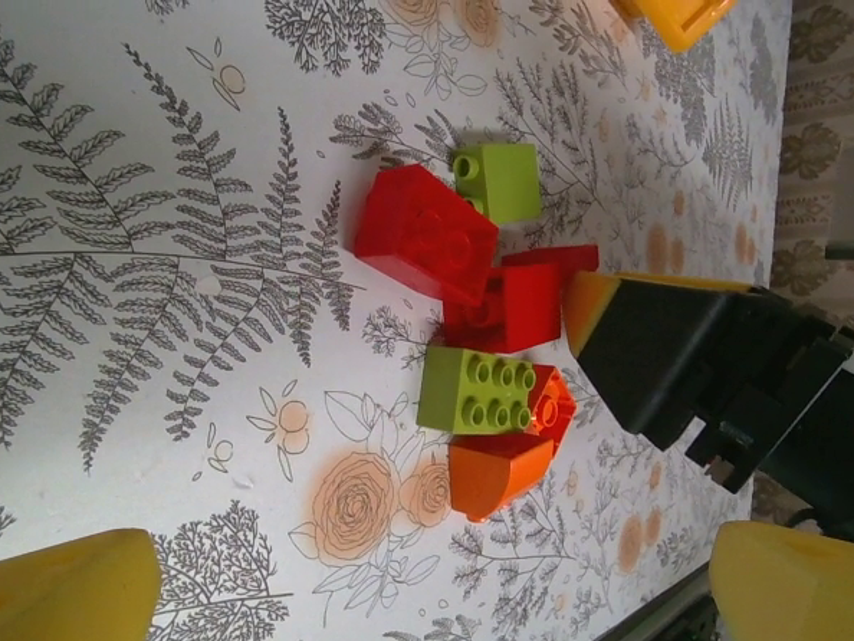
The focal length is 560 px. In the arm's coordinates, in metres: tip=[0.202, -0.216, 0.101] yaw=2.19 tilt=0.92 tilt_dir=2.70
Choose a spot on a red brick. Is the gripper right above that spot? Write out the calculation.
Red brick: pixel (424, 230)
Going straight down, the gripper lands at: (189, 463)
Error right in the picture ~ 0.068 m
Error up in the picture ~ 0.066 m
Picture right, in the arm's axes = (cos(yaw), sin(yaw)) = (cos(2.19), sin(2.19)) = (-0.580, 0.814)
Picture up, in the arm's axes = (-sin(yaw), cos(yaw)) = (-0.814, -0.580)
Move = error right * picture right + error up * picture up = 0.068 * (-0.580, 0.814) + 0.066 * (-0.814, -0.580) = (-0.093, 0.017) m
New position = tip + move = (0.202, -0.216) + (-0.093, 0.017) = (0.109, -0.199) m
Length of the move = sqrt((-0.093)**2 + 0.017**2) = 0.095 m
Lined up (within 0.02 m)? 0.095 >= 0.02, so no
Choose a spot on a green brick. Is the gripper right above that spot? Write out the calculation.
Green brick: pixel (479, 390)
Going straight down, the gripper lands at: (189, 463)
Error right in the picture ~ 0.104 m
Error up in the picture ~ 0.010 m
Picture right, in the arm's axes = (cos(yaw), sin(yaw)) = (cos(2.19), sin(2.19)) = (-0.580, 0.814)
Picture up, in the arm's axes = (-sin(yaw), cos(yaw)) = (-0.814, -0.580)
Move = error right * picture right + error up * picture up = 0.104 * (-0.580, 0.814) + 0.010 * (-0.814, -0.580) = (-0.068, 0.079) m
New position = tip + move = (0.202, -0.216) + (-0.068, 0.079) = (0.134, -0.137) m
Length of the move = sqrt((-0.068)**2 + 0.079**2) = 0.104 m
Lined up (within 0.02 m)? 0.104 >= 0.02, so no
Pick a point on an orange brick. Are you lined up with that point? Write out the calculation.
Orange brick: pixel (496, 466)
Going straight down, the gripper lands at: (189, 463)
Error right in the picture ~ 0.109 m
Error up in the picture ~ -0.020 m
Picture right, in the arm's axes = (cos(yaw), sin(yaw)) = (cos(2.19), sin(2.19)) = (-0.580, 0.814)
Picture up, in the arm's axes = (-sin(yaw), cos(yaw)) = (-0.814, -0.580)
Move = error right * picture right + error up * picture up = 0.109 * (-0.580, 0.814) + (-0.020) * (-0.814, -0.580) = (-0.047, 0.100) m
New position = tip + move = (0.202, -0.216) + (-0.047, 0.100) = (0.155, -0.116) m
Length of the move = sqrt((-0.047)**2 + 0.100**2) = 0.110 m
Lined up (within 0.02 m)? 0.110 >= 0.02, so no
